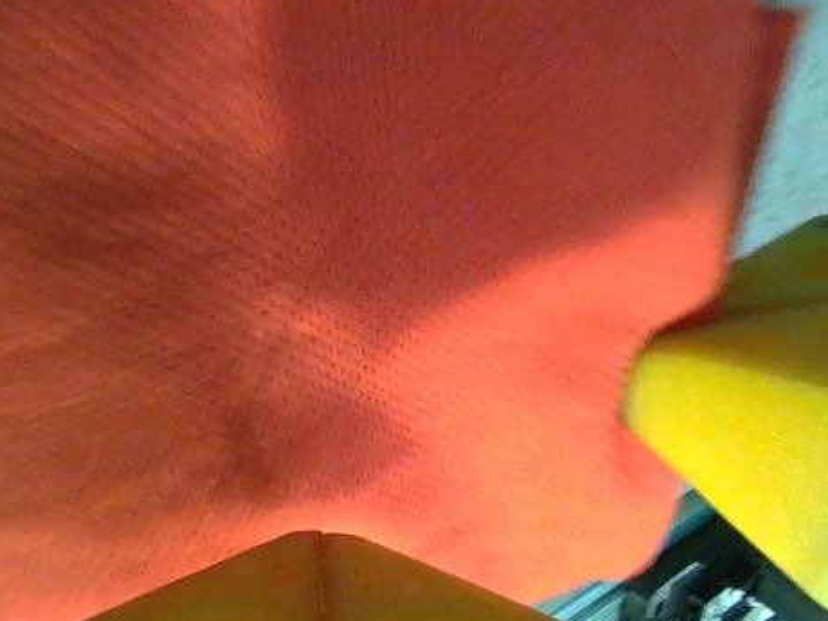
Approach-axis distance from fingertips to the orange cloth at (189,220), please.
1.3 centimeters
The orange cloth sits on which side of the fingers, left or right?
left
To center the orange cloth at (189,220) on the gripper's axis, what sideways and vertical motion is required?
1.6 centimeters to the left and 4.4 centimeters up
